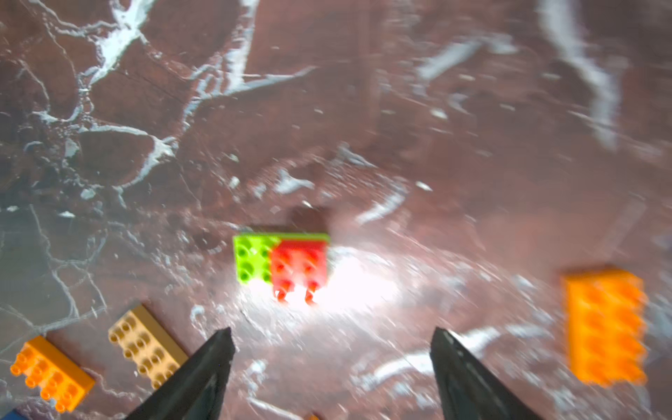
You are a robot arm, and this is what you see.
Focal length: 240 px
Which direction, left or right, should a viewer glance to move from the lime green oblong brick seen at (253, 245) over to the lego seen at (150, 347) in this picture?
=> left
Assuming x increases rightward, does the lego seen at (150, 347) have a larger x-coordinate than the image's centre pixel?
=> no
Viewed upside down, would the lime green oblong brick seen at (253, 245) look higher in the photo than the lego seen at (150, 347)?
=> no
